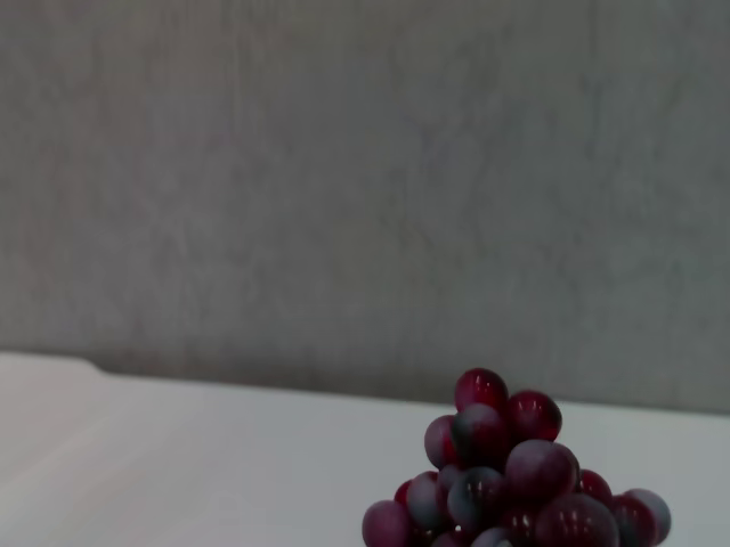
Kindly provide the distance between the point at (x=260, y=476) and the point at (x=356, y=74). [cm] 28.5 cm
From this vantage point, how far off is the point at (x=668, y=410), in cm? 50.4 cm
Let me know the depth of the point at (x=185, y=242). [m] 0.571 m
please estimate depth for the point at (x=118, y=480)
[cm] 45.3 cm
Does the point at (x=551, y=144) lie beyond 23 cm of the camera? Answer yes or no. yes
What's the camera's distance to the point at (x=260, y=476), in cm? 45.0 cm
